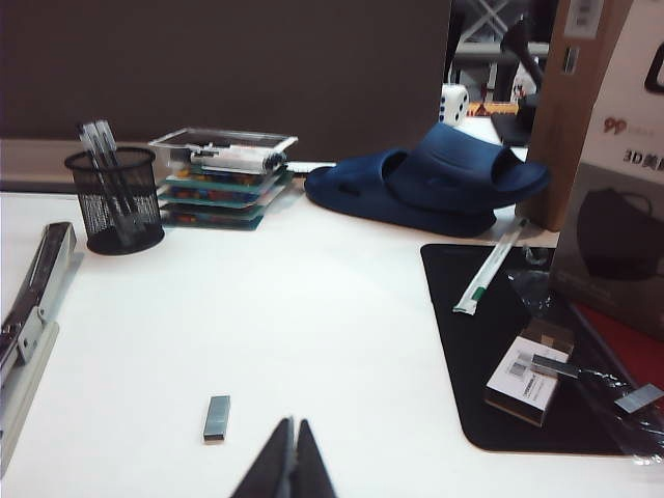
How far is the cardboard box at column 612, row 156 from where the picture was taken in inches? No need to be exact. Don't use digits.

fifteen inches

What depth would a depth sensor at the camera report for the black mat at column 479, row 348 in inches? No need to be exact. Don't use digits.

fifteen inches

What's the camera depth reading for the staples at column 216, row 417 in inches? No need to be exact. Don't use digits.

twelve inches

